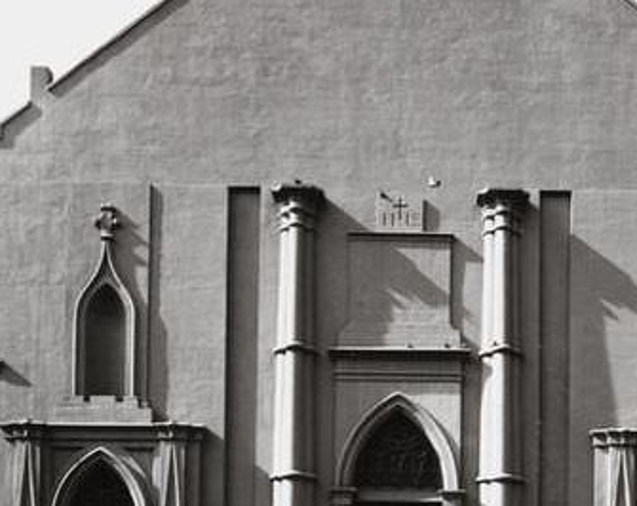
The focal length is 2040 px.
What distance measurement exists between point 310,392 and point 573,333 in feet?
18.4

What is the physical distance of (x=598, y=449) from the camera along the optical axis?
4190 centimetres

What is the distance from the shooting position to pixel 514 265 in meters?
42.1

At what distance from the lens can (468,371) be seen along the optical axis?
42338 millimetres

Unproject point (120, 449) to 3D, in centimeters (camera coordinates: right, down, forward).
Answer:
(-408, 406, 4212)

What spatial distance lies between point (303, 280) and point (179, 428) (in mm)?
3965

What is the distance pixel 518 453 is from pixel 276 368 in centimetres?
527

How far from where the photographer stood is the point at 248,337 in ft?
140

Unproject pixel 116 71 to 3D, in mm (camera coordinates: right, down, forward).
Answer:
(-4275, -3851, 43342)

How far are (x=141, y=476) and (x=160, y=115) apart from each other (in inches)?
300

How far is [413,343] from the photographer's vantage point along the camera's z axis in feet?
139

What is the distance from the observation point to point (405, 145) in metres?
42.9

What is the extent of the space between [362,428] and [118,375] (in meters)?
5.24

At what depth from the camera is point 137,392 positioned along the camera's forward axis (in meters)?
42.4

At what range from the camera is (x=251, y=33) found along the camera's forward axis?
43.3 metres

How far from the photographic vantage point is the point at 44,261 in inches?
1691

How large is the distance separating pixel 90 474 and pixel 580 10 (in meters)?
14.2

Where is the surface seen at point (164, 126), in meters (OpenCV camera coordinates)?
(-3.25, -2.67, 43.17)
